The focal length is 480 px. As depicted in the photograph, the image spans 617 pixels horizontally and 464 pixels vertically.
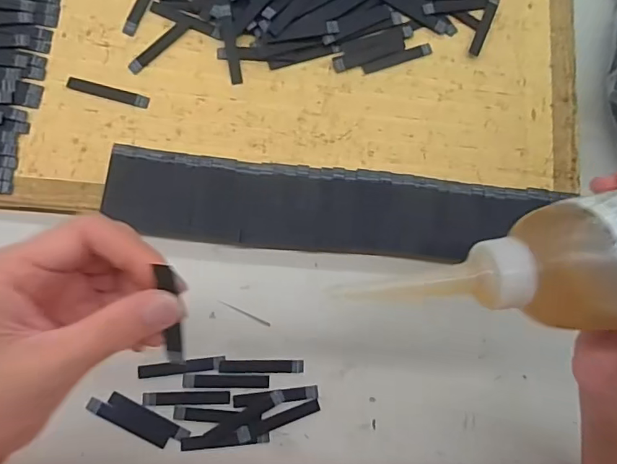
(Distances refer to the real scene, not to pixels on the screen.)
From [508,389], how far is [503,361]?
2.1cm

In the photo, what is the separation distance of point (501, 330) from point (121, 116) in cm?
32.9

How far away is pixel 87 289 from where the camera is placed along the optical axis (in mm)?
236

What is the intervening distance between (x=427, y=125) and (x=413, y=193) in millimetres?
59

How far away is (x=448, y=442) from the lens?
0.357 m

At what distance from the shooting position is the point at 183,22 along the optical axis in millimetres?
380

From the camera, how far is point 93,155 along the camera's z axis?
0.355 m

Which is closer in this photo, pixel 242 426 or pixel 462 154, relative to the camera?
pixel 242 426

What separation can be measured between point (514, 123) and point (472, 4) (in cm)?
10.6

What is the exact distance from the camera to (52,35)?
1.210 ft

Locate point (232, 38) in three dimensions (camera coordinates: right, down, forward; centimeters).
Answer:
(-5.9, -15.0, 37.6)

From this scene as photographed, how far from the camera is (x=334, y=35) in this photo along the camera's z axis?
380 millimetres

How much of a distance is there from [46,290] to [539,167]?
35.2 cm

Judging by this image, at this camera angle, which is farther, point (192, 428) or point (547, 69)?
point (547, 69)

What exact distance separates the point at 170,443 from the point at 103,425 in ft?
0.158

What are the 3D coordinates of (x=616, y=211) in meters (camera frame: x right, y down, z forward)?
(0.121, -0.008, 0.191)

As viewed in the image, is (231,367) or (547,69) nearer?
(231,367)

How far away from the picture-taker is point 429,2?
0.395m

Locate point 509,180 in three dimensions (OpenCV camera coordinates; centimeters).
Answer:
(15.8, -4.1, 38.0)

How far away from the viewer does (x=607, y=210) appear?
0.192 metres

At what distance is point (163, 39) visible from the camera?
0.377m
